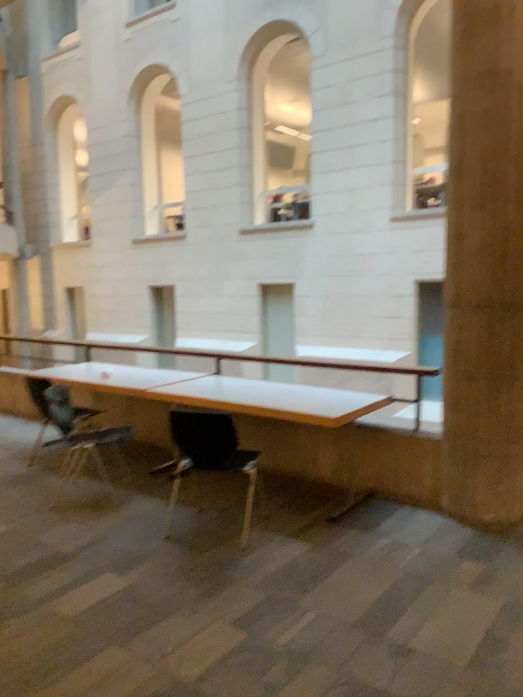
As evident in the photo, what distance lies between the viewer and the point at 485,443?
3.55 m

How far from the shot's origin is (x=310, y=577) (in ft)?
9.96

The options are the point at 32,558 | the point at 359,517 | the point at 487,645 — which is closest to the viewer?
the point at 487,645

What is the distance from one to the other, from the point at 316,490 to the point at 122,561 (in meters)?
1.60

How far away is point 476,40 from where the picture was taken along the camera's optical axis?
3359mm

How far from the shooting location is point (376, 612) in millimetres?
2703

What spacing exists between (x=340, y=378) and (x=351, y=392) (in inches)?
25.3

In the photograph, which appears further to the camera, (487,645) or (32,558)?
(32,558)

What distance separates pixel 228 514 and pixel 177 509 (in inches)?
14.8

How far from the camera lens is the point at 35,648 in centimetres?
248

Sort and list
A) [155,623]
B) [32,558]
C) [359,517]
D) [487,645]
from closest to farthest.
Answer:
[487,645] < [155,623] < [32,558] < [359,517]

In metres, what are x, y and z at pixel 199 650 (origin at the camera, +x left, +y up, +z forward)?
(0.27, -1.29, 2.44)

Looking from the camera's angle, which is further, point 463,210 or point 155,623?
point 463,210

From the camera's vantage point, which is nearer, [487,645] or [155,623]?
[487,645]

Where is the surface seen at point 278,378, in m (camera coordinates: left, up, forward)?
(-0.13, -0.27, 4.80)

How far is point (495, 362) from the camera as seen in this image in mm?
3459

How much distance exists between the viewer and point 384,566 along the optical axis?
3.14m

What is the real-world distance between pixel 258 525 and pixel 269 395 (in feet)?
3.01

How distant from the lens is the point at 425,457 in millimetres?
3895

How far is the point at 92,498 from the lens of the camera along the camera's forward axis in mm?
4125

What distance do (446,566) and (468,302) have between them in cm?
154

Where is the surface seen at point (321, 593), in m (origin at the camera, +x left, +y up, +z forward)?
(-0.29, -1.23, 2.87)

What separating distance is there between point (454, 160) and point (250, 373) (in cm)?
236
